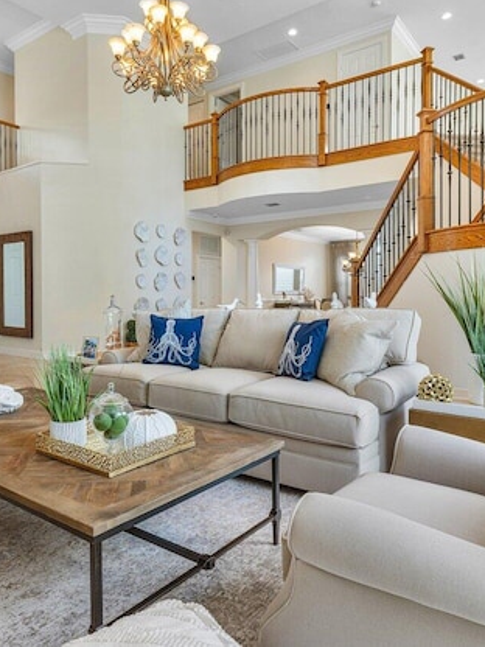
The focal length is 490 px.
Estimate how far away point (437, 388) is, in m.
2.59
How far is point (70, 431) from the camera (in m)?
1.92
